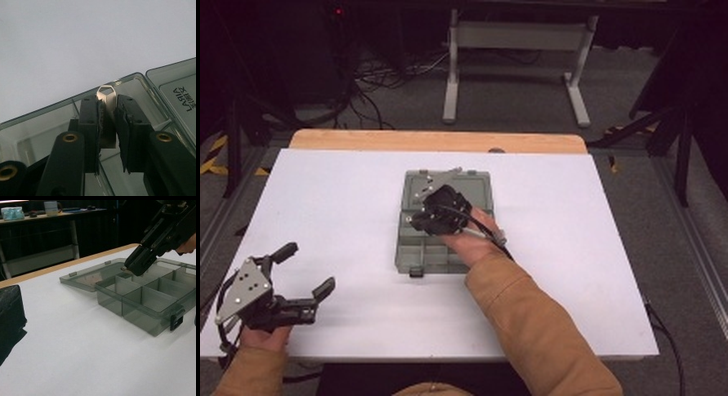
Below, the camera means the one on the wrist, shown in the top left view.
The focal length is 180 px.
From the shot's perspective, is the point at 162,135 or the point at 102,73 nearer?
the point at 162,135

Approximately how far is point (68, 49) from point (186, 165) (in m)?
0.199

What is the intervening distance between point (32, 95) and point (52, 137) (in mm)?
54

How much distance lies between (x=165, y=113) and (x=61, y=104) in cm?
9.2

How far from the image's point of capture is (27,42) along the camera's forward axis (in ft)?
0.738

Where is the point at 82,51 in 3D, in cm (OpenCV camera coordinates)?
(-2.0, -5.8, 22.1)

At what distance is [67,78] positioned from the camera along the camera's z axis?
20.2 cm

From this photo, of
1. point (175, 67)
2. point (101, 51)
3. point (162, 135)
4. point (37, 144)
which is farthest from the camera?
point (101, 51)

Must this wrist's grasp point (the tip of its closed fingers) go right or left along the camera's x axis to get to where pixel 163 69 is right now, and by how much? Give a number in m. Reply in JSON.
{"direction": "right", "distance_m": 0.065}

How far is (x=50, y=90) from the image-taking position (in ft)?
0.634

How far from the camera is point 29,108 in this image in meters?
0.182

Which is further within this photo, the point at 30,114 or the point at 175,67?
the point at 175,67

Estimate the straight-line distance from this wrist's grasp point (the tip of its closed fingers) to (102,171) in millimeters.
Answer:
71

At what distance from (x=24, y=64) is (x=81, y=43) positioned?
2.97 inches

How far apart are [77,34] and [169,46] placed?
12.1 cm

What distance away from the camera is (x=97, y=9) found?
260 millimetres

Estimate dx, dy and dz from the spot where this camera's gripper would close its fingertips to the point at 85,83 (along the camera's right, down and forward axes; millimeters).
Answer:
(-19, -22, 87)

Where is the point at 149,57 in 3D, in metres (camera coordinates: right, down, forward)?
(0.064, -0.050, 0.221)

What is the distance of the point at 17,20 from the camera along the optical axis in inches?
9.54

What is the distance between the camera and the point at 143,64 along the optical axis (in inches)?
8.50

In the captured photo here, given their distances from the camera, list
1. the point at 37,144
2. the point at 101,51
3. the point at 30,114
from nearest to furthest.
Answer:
1. the point at 30,114
2. the point at 37,144
3. the point at 101,51

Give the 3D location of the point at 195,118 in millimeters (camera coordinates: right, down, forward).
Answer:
(98, 21, 180)

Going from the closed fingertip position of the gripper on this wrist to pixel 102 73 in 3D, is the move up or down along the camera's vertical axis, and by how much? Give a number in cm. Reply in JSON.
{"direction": "up", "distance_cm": 3.5}

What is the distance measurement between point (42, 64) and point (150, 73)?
0.404 feet

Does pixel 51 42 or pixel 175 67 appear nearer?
pixel 175 67

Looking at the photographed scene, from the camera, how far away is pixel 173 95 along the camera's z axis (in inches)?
7.25

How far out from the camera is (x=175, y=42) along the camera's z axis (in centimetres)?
23.5
